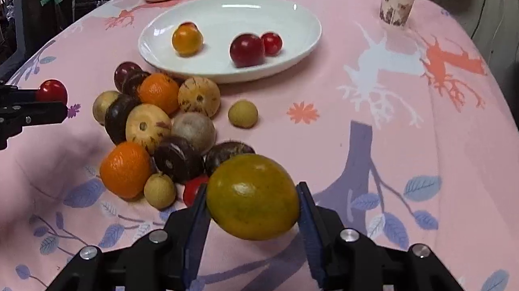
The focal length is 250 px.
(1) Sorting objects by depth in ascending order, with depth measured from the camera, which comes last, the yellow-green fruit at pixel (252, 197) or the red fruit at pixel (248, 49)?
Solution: The red fruit.
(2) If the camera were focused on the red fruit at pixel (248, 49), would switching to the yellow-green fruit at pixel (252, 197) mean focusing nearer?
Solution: Yes.
